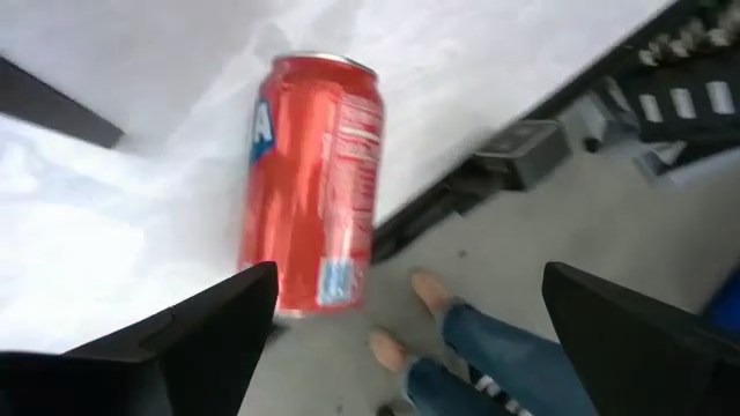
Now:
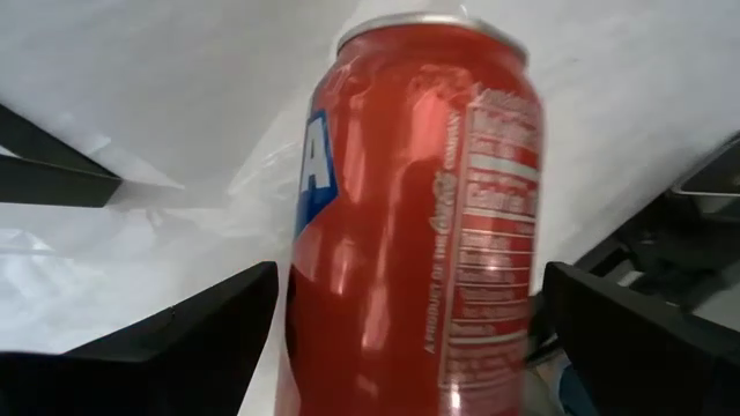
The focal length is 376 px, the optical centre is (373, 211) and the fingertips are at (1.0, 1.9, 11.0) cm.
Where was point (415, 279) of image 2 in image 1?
[312, 185]
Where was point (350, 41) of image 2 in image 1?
[281, 61]
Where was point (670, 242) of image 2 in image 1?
[470, 182]
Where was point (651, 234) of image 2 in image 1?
[463, 178]
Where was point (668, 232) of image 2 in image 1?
[470, 177]
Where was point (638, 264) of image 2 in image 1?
[454, 196]
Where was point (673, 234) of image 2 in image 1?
[476, 177]
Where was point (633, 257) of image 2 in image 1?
[452, 192]
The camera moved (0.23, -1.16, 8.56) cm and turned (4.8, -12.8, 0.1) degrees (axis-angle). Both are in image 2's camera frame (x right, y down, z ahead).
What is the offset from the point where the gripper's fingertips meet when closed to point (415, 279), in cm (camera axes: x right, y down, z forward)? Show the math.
Match in image 1: (312, 185)
Lens distortion: small
With the camera's turn undone = (312, 185) rotated by (-4.8, 12.8, -0.1) degrees = (397, 217)
Disparity in y = 217 − 279 = -62 px
Pixels from centre = 217 − 211 = 6 px
Depth = (focal length × move down − pixels from centre × move ahead) ÷ disparity = (376 × (-1.16) − 6 × 8.56) ÷ (-62) = (-436.16 − 51.36) ÷ (-62) = -487.52 ÷ (-62) = 7.9 cm
Right of the camera = (x − centre x) × depth ÷ focal length = (415 − 373) × 7.9 ÷ 376 = 0.9 cm
Down from the camera = (y − centre y) × depth ÷ focal length = (279 − 211) × 7.9 ÷ 376 = 1.4 cm
From the fingertips = (right, down, depth) − fingertips = (0.9, 1.4, 7.9) − (1.0, 1.9, 11.0) = (-0.1, -0.5, -3.1) cm
Would closing now pinch that exact spot? maybe
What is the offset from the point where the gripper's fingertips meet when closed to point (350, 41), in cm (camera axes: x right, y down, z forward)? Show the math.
Match in image 1: (281, 61)
Lens distortion: small
With the camera's turn undone = (281, 61) rotated by (-4.8, 12.8, -0.1) degrees = (368, 100)
Disparity in y = 100 − 41 = 59 px
Pixels from centre = 100 − 211 = -111 px
Depth = (focal length × move down − pixels from centre × move ahead) ÷ disparity = (376 × (-1.16) − (-111) × 8.56) ÷ 59 = (-436.16 − (-950.16)) ÷ 59 = 514 ÷ 59 = 8.7 cm
Right of the camera = (x − centre x) × depth ÷ focal length = (350 − 373) × 8.7 ÷ 376 = -0.5 cm
Down from the camera = (y − centre y) × depth ÷ focal length = (41 − 211) × 8.7 ÷ 376 = -3.9 cm
From the fingertips = (right, down, depth) − fingertips = (-0.5, -3.9, 8.7) − (1.0, 1.9, 11.0) = (-1.5, -5.8, -2.3) cm
Would closing now pinch that exact spot? no
